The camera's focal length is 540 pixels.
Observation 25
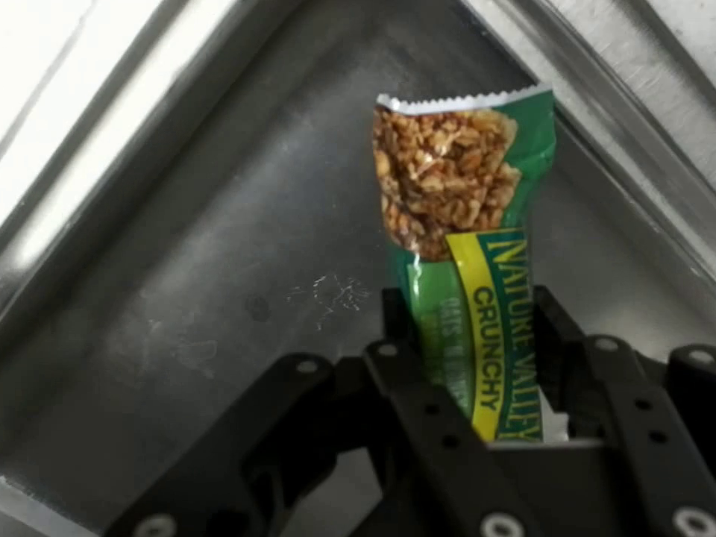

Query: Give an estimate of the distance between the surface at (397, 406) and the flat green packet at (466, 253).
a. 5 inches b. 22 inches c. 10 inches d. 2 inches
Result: d
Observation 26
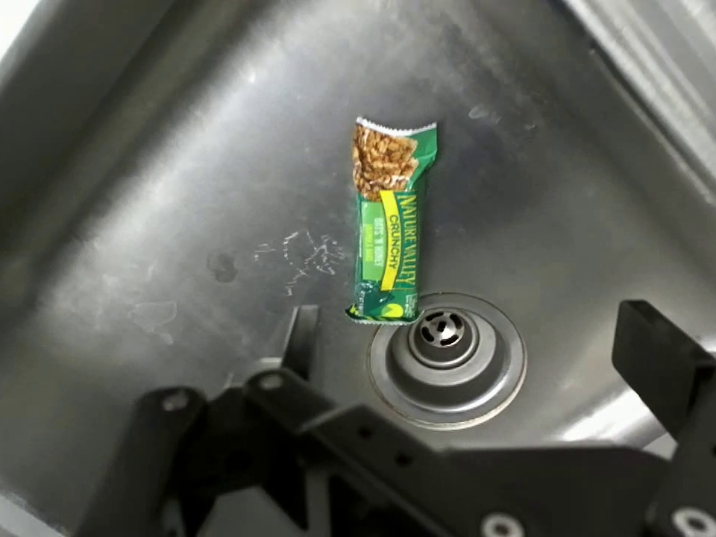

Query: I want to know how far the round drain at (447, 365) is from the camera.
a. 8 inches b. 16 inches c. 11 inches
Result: b
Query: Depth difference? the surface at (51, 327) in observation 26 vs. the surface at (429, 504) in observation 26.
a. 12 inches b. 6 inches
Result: a
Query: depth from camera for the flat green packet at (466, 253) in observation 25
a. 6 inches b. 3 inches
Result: a
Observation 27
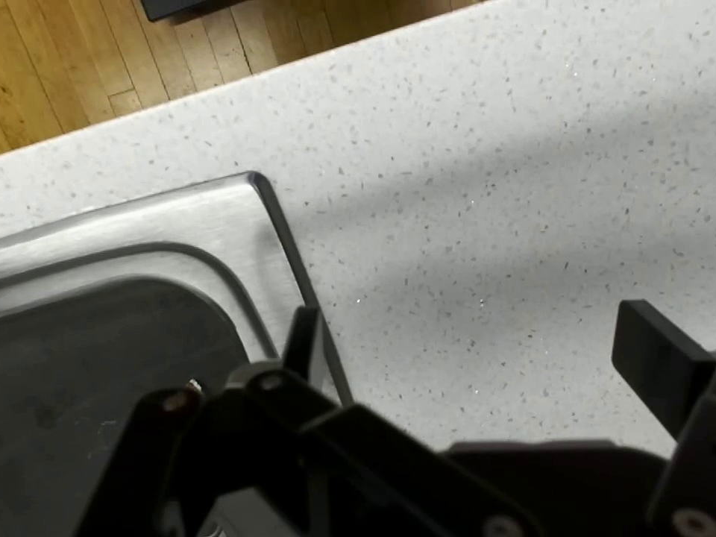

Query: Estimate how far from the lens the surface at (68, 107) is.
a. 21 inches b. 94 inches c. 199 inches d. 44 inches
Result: d
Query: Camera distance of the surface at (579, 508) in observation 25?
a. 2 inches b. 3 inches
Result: b
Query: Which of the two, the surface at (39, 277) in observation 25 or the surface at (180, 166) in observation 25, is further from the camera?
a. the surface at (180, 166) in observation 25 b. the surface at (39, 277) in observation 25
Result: a
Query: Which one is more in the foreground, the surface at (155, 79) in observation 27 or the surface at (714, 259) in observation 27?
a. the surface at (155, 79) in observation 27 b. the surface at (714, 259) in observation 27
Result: b
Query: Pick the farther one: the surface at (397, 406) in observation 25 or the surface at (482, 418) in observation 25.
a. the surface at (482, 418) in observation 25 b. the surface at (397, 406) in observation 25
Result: a
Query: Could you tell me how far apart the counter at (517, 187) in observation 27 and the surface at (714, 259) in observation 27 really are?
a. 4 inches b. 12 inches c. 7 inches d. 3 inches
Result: a
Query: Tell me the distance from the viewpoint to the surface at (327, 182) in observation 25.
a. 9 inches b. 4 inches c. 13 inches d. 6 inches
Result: c
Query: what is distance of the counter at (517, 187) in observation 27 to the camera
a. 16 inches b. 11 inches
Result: b
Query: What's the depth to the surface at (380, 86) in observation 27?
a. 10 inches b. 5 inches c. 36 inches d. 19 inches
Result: a
